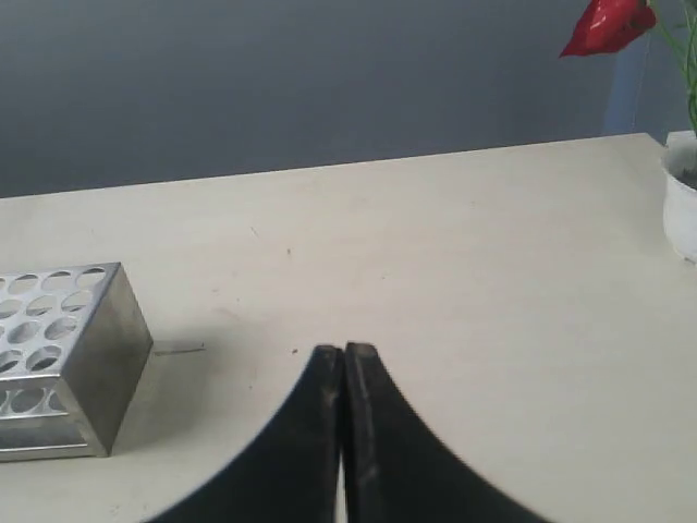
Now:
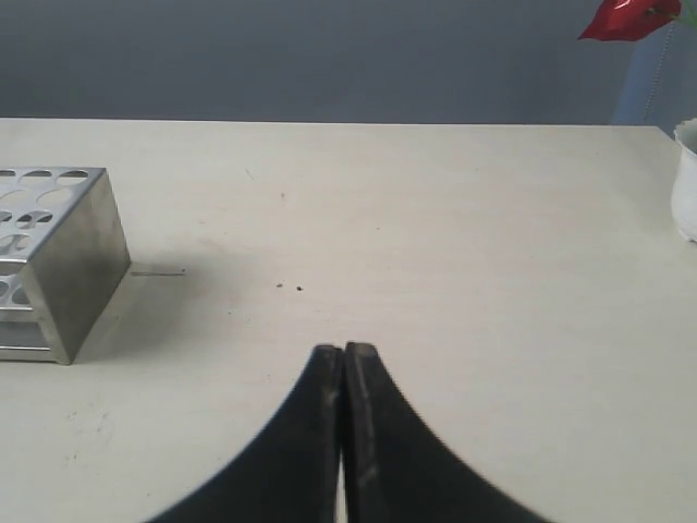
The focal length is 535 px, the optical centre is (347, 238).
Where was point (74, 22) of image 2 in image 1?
[70, 88]
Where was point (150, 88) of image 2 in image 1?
[150, 142]
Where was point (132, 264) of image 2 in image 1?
[154, 343]
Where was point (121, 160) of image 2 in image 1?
[132, 232]
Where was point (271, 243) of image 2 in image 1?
[283, 306]
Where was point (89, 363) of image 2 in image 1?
[126, 453]
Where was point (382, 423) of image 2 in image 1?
on the gripper
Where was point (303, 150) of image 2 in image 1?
[303, 201]
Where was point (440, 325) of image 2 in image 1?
[451, 378]
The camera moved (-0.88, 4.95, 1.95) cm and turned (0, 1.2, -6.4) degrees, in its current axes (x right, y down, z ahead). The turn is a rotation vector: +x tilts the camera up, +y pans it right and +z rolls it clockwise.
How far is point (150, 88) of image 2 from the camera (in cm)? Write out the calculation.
Match in image 1: (150, 142)
Lens distortion: small
With the camera's turn undone = (150, 142) rotated by (0, -1.2, 6.4) degrees = (149, 119)
Parallax in y = 119 - 88 = 31 px
Pixels from centre = 119 - 238 = -119 px
Depth = (focal length * move down - pixels from centre * move ahead) / parallax = (535 * 4.95 - (-119) * 1.95) / 31 = (2648.25 - (-232.05)) / 31 = 2880.3 / 31 = 92.9 cm
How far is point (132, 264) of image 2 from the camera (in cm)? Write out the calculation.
Match in image 1: (154, 343)
Lens distortion: small
With the camera's turn undone = (154, 343) rotated by (0, -1.2, 6.4) degrees = (131, 321)
Parallax in y = 321 - 264 = 57 px
Pixels from centre = 321 - 238 = 83 px
Depth = (focal length * move down - pixels from centre * move ahead) / parallax = (535 * 4.95 - 83 * 1.95) / 57 = (2648.25 - 161.85) / 57 = 2486.4 / 57 = 43.6 cm
